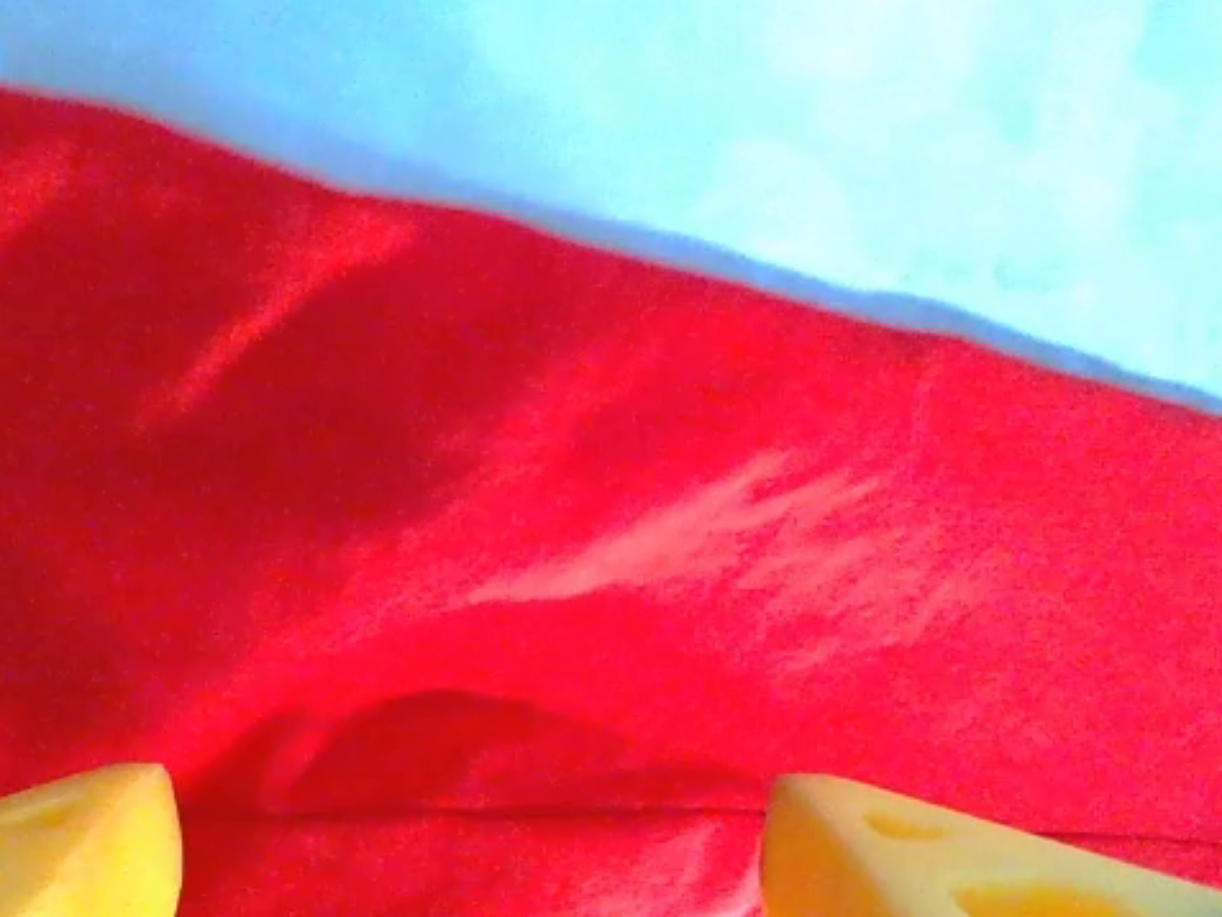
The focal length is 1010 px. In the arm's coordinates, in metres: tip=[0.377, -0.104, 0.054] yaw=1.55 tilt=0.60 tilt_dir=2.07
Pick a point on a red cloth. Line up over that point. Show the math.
Red cloth: pixel (475, 541)
Where the gripper would land: (323, 688)
Error right in the picture ≈ 0.019 m
Error up in the picture ≈ 0.017 m
Picture right, in the arm's axes = (cos(yaw), sin(yaw)) = (cos(1.55), sin(1.55)) = (0.021, 1.000)
Picture up, in the arm's axes = (-sin(yaw), cos(yaw)) = (-1.000, 0.021)
Move = error right * picture right + error up * picture up = 0.019 * (0.021, 1.000) + 0.017 * (-1.000, 0.021) = (-0.017, 0.019) m
Goal = tip + move = (0.377, -0.104) + (-0.017, 0.019) = (0.360, -0.085) m
Distance to move = sqrt((-0.017)^2 + 0.019^2) = 0.025 m
Lined up before the move (within 0.02 m)? 0.025 >= 0.02, so no
